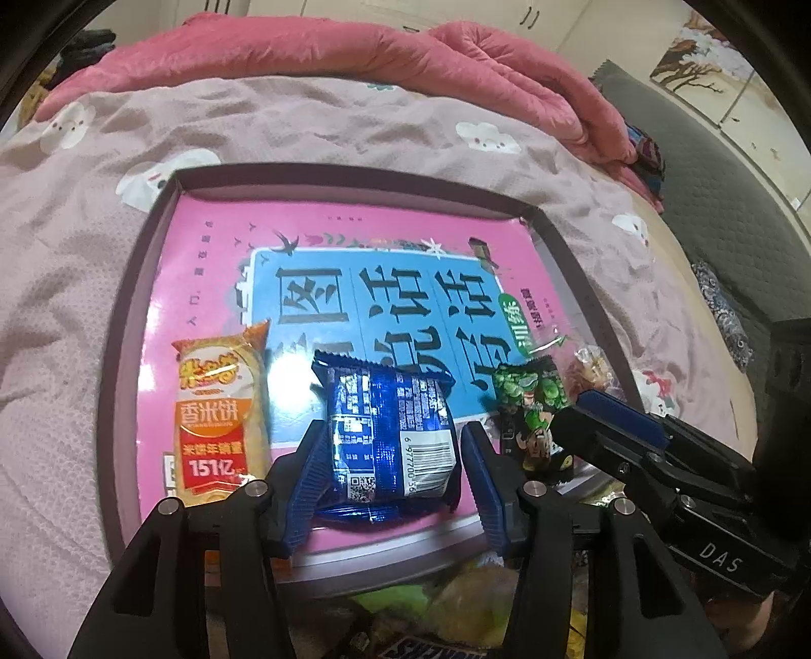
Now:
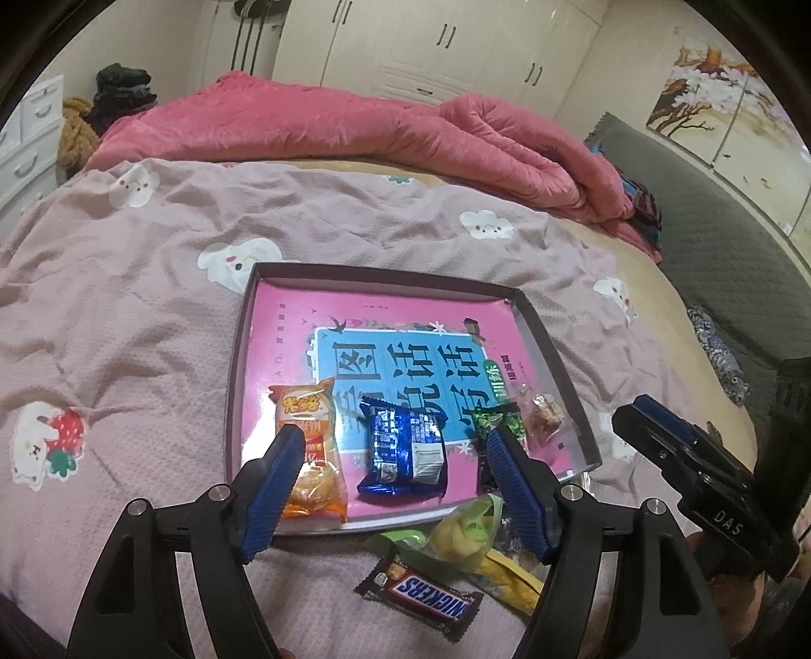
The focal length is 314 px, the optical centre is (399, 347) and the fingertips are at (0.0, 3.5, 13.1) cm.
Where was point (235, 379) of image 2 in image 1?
[122, 335]
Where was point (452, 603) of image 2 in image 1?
[467, 658]
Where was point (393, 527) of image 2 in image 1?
[371, 585]
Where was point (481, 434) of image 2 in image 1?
[506, 406]
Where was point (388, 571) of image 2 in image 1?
[369, 631]
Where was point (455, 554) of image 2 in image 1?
[482, 637]
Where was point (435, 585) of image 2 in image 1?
[442, 643]
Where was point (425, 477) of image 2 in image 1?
[424, 491]
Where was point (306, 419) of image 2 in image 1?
[214, 398]
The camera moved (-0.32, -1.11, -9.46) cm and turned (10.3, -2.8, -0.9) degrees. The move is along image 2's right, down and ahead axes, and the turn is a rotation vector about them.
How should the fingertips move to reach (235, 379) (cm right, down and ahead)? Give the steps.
Same point in image 1: (122, 335)
Lens distortion: too large to triangulate
Depth ≈ 19.8 cm
Right of the camera ≈ -11.5 cm
Down from the camera ≈ 2.3 cm
From the fingertips = (right, down, depth) − fingertips = (-11.5, 2.3, 19.8) − (0.0, 3.5, 13.1) = (-11.5, -1.2, 6.7) cm
Between the fingers? no
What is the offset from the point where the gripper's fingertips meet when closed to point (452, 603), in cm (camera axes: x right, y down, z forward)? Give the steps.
Same point in image 1: (467, 658)
Lens distortion: too large to triangulate
Depth ≈ 15.1 cm
Right of the camera ≈ 3.5 cm
Down from the camera ≈ 16.7 cm
From the fingertips = (right, down, depth) − fingertips = (3.5, 16.7, 15.1) − (0.0, 3.5, 13.1) = (3.5, 13.2, 2.0) cm
Between the fingers? no
